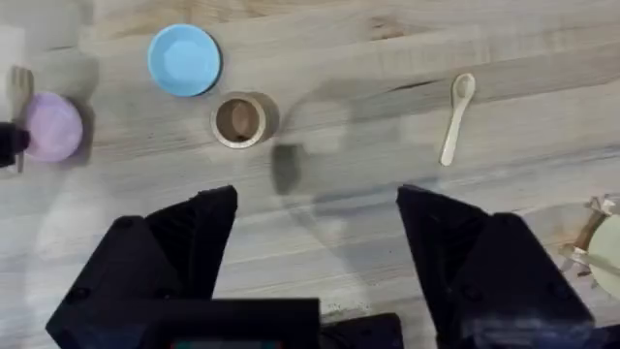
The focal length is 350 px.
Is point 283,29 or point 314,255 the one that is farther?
point 314,255

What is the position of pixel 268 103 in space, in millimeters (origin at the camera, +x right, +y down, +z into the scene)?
(-53, -77, 415)

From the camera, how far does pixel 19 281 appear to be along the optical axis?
429mm

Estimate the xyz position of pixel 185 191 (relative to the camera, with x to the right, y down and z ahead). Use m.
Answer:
(-0.154, 0.027, 0.425)

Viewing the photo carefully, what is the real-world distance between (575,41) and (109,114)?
556 mm

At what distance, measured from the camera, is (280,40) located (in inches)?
16.05

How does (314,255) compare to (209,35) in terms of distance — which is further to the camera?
(314,255)

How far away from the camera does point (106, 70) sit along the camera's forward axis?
1.326 ft

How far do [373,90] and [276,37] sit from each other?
5.04 inches

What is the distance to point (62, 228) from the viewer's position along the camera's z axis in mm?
423

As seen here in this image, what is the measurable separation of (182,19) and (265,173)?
0.649 ft

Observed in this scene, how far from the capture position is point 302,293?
44.4 cm

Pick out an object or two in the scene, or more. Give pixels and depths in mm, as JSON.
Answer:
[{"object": "wooden table", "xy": [388, 253], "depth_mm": 442}, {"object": "small pale wooden spoon", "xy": [455, 105], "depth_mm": 421}, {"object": "small tan-brown cylindrical cup", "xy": [238, 120], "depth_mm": 383}, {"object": "light blue round plate", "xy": [184, 59], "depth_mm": 402}]

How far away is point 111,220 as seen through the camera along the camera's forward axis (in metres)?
0.425

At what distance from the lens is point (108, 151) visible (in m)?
0.415

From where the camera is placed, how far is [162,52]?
1.308ft

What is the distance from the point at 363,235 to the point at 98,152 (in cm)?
33.1
